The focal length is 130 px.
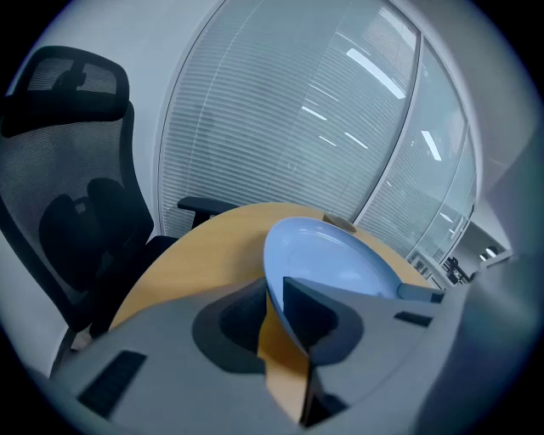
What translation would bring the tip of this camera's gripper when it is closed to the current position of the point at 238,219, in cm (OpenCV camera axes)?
(-8.1, -4.9, 15.3)

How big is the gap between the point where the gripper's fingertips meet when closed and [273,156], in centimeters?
51.9

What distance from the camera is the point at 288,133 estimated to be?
479mm

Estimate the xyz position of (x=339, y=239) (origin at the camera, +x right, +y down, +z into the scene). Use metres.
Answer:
(0.134, 0.044, 0.242)

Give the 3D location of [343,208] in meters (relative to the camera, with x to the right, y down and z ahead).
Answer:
(0.397, -0.050, 0.672)

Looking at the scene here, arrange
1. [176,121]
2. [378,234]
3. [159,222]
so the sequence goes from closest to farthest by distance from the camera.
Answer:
[176,121], [159,222], [378,234]

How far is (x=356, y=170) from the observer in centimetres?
57.0

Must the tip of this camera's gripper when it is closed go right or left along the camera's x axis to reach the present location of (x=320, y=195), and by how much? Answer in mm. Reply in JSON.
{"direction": "right", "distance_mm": 233}

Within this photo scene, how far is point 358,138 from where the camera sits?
49.2 centimetres

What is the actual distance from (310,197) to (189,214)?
0.644m

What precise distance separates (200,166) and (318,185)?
22.10 inches

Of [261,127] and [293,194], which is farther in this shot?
[293,194]

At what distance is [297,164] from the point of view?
0.544 m

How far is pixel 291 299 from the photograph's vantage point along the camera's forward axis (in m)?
0.088

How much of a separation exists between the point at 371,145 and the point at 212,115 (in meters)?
0.750

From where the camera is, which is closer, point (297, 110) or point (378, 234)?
point (297, 110)

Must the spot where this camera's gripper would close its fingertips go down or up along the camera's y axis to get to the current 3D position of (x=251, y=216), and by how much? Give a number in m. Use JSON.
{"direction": "up", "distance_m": 0.056}

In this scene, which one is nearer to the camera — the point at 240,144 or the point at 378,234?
the point at 240,144

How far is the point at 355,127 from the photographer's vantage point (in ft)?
1.536

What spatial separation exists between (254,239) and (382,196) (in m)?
0.819

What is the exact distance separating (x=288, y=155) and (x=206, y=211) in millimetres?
409

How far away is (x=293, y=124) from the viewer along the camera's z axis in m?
0.461

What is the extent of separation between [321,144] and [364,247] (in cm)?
47.7

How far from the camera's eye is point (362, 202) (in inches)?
25.82

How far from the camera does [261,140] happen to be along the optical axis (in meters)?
0.486

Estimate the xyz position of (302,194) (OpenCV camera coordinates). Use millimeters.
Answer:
(141, -110, 616)

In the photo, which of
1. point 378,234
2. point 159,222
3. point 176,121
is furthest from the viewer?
point 378,234
